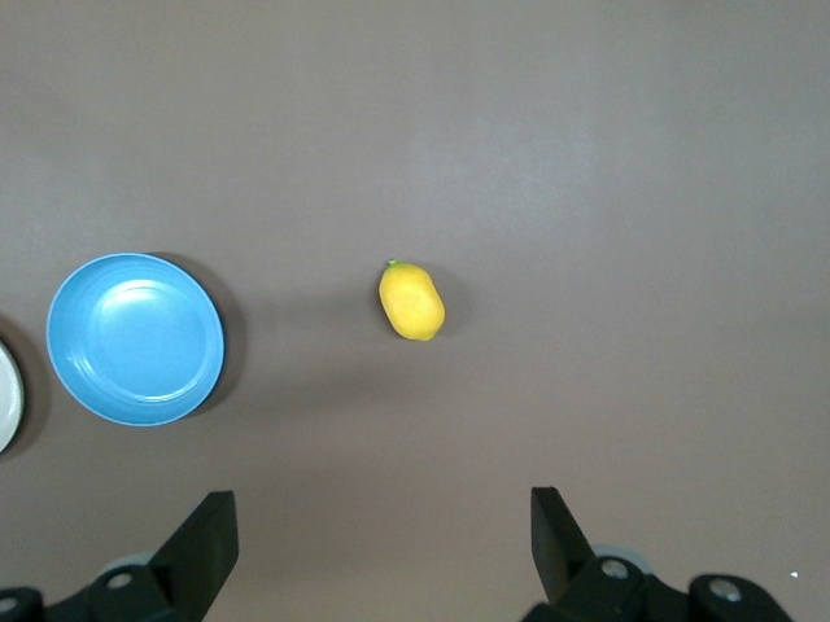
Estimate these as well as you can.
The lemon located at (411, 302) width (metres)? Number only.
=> 0.060
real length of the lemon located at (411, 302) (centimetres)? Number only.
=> 9.4
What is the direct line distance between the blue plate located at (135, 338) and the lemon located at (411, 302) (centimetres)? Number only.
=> 32.7
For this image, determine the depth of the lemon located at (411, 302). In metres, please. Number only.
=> 0.510
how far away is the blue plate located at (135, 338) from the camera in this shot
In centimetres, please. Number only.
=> 57.3
